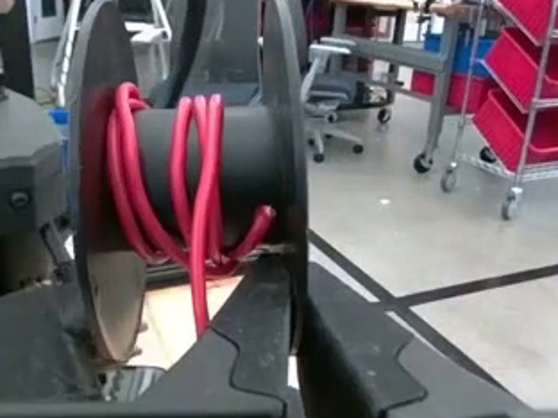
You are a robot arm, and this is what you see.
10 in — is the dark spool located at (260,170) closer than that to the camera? yes
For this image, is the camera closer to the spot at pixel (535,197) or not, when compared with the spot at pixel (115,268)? no
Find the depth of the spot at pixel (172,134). Maybe 4.5 in.
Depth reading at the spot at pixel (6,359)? It's roughly 5.7 in from the lens.
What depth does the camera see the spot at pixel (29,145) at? About 7.2 in.
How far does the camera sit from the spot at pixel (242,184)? About 4.5 in from the camera.
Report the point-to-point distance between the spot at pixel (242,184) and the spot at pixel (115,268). Roughly 1.2 in.
